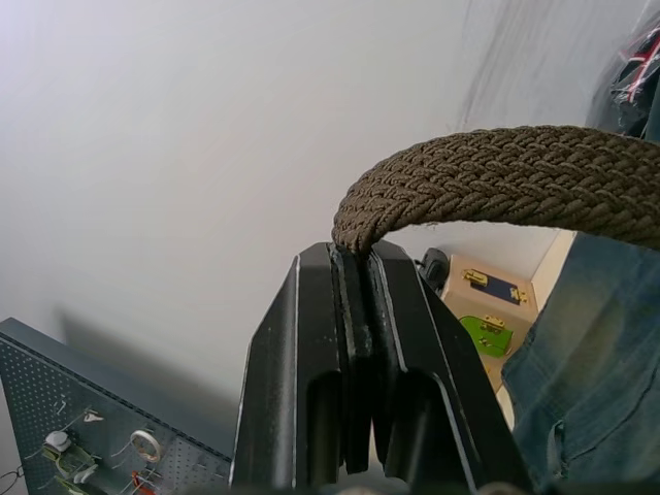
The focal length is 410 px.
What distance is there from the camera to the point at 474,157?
7.7 centimetres

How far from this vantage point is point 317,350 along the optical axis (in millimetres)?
60

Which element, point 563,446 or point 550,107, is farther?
point 550,107

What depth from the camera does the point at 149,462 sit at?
1105mm

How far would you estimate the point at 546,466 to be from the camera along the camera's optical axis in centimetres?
42.4

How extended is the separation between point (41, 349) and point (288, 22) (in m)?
1.081

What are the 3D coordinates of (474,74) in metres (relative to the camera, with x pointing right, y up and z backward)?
(0.206, 0.236, -0.571)

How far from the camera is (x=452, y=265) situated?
2.105ft

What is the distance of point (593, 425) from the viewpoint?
0.361 m

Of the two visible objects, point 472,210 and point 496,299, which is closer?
point 472,210

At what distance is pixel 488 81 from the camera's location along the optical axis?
567 mm

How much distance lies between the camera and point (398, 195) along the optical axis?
0.079 meters

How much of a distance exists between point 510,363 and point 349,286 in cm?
54.8

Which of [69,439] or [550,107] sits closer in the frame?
[550,107]

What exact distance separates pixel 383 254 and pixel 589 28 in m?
0.586

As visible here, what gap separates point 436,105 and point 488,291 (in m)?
0.286

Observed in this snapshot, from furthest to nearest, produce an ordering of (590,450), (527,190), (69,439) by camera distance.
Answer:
(69,439) → (590,450) → (527,190)

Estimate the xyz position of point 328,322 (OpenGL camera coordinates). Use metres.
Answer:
(0.000, -0.013, -0.065)

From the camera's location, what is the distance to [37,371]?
1.114m

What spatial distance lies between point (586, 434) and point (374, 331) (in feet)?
1.363

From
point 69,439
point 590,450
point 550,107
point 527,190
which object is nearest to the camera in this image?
point 527,190

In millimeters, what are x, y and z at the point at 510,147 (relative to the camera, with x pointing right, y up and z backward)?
(34, 18, -76)

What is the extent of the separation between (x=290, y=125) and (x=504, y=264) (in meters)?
0.428
